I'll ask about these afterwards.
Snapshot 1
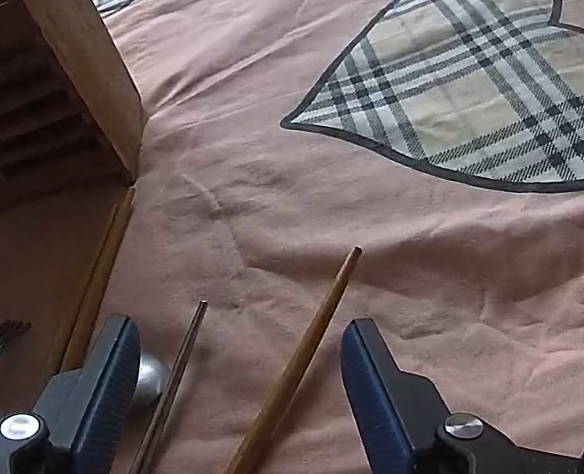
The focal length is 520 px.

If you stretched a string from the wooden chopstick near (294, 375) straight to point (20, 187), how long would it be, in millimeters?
Around 191 millimeters
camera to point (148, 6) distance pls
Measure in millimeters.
Around 392 millimeters
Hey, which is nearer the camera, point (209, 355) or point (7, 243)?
Point (209, 355)
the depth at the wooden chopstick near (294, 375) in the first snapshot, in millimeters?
Around 168 millimeters
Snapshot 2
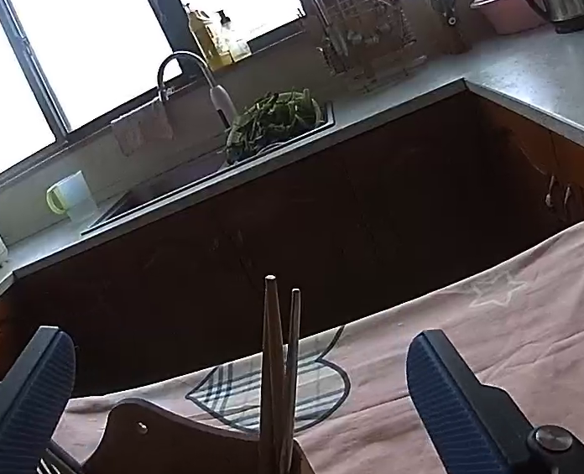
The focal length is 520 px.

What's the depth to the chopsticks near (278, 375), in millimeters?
Around 208 millimeters
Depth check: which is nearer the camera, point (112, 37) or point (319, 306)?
Point (319, 306)
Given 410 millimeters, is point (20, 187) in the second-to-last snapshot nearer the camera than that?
Yes
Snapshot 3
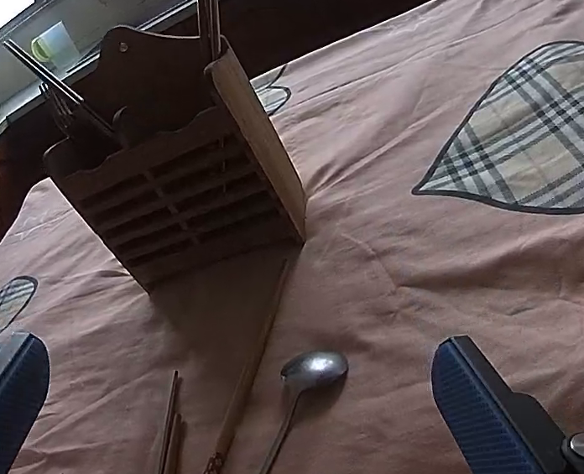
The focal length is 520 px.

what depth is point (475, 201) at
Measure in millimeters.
Around 307 millimeters
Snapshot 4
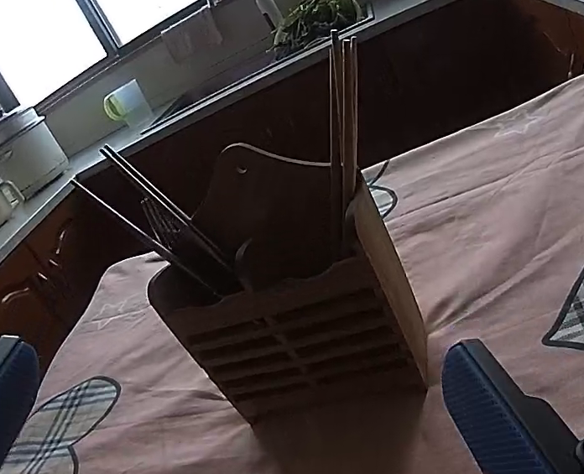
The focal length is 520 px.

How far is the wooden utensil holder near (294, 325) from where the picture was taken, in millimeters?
Around 314 millimeters
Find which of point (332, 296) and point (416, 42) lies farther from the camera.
Point (416, 42)
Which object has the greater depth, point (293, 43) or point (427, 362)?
Point (293, 43)
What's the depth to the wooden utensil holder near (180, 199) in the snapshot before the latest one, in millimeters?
Around 347 millimeters
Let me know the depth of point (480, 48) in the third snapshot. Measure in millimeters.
Around 451 millimeters
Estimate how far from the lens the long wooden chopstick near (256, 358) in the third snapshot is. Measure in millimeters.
Around 291 millimeters
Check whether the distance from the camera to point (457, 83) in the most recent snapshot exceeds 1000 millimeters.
Yes
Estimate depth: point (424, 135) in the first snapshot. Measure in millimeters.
Around 223 millimeters
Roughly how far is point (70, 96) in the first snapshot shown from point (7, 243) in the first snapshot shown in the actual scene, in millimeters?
Around 97 millimeters
